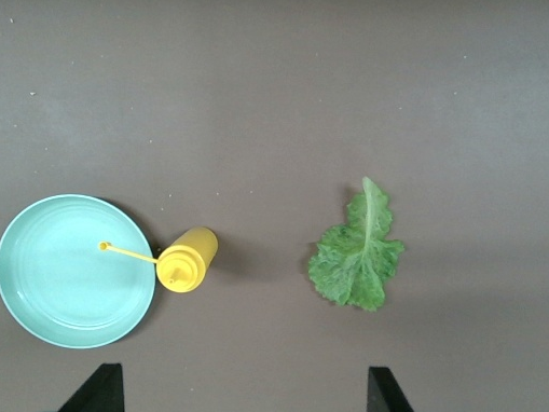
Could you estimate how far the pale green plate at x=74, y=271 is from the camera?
53.8 cm
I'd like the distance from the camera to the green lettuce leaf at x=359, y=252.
52.7 cm
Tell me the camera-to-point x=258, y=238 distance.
54.5 cm
